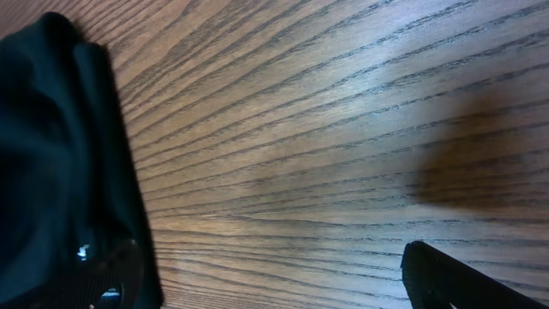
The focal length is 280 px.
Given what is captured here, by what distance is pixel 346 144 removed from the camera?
0.404ft

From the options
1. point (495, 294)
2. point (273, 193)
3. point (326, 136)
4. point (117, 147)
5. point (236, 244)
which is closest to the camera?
point (495, 294)

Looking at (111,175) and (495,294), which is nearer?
(495,294)

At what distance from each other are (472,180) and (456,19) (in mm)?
59

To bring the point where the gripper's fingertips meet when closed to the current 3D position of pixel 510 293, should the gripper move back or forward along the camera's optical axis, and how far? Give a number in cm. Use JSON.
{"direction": "back", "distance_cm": 3.6}

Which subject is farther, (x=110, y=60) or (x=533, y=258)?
(x=110, y=60)

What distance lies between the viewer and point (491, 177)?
0.331 ft

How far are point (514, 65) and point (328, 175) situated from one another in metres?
0.077

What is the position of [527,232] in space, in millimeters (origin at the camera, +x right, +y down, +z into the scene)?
(92, 28, 100)

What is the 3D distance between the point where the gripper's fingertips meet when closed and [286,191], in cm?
5.1

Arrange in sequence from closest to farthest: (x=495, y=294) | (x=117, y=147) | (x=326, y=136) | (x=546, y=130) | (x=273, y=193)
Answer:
(x=495, y=294) → (x=546, y=130) → (x=326, y=136) → (x=273, y=193) → (x=117, y=147)

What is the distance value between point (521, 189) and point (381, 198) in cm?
4.8

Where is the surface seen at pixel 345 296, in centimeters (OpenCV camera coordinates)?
(3.7, 7.3, 14.0)

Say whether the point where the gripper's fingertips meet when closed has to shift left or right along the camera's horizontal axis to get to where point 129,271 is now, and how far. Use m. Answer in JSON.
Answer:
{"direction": "left", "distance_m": 0.045}

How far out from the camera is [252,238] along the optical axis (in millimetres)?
160

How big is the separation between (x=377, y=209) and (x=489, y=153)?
47 mm

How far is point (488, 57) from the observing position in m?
0.094

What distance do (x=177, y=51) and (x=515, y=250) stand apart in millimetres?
179

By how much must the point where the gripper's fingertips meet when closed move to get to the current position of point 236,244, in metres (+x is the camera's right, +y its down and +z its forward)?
(-0.021, 0.020, 0.072)

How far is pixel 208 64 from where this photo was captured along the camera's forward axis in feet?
0.486

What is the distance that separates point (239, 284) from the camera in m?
0.174

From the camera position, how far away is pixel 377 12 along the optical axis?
10.6cm

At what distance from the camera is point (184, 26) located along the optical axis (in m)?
0.150

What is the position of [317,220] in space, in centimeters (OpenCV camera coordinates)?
(2.3, 3.3, 13.8)

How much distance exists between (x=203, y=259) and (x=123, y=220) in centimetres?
6.7

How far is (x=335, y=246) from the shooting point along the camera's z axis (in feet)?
0.448

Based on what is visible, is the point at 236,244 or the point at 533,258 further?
the point at 236,244
